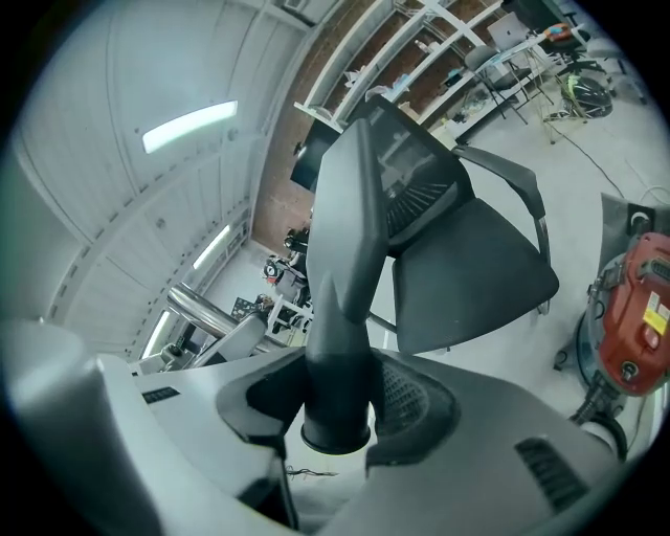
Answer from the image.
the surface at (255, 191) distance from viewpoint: 372.0 centimetres.
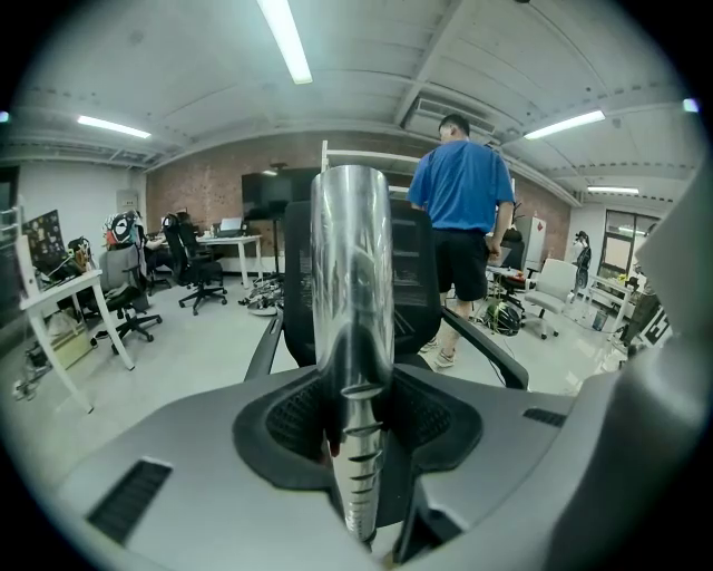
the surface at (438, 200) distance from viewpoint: 85.5 centimetres.
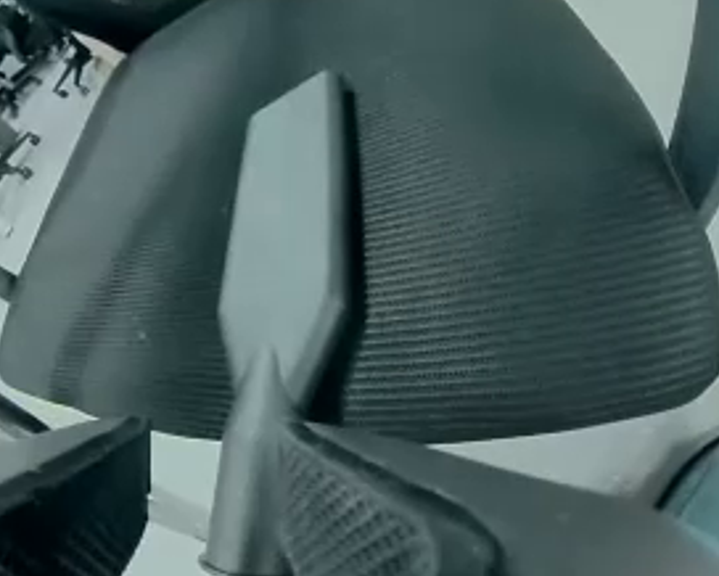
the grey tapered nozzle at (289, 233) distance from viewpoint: 18.7 centimetres.
